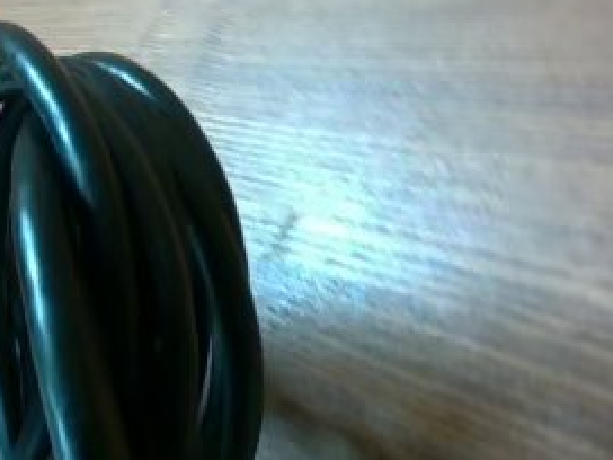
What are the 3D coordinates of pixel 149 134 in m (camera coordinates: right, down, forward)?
(-0.024, -0.014, 0.108)

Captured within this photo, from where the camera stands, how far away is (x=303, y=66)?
0.229m

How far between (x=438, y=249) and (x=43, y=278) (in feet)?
0.400

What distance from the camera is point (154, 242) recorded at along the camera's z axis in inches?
3.51

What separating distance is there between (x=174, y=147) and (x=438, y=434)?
0.301 ft

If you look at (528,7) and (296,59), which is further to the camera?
(296,59)

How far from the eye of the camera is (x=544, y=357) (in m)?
0.162

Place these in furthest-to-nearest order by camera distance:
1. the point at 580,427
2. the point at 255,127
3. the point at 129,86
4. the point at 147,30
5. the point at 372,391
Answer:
the point at 147,30
the point at 255,127
the point at 372,391
the point at 580,427
the point at 129,86

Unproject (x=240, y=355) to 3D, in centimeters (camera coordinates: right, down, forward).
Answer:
(-1.0, 1.8, 10.6)

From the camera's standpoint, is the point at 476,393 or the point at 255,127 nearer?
the point at 476,393

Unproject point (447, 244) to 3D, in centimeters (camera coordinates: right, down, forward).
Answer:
(3.1, 0.3, 18.2)

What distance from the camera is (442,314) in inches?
6.92

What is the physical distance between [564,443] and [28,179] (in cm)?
11.7

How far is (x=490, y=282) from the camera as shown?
173 mm

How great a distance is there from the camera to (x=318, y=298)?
7.60 inches

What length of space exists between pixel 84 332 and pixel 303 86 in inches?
6.38

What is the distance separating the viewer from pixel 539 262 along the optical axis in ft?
0.556

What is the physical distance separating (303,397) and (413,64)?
94mm

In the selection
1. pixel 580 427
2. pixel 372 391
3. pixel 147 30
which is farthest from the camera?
pixel 147 30

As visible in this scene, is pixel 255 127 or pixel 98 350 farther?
pixel 255 127

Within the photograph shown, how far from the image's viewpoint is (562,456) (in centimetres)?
15.3

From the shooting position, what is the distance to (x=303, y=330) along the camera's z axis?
19.2 centimetres

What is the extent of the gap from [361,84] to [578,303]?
8.5 centimetres
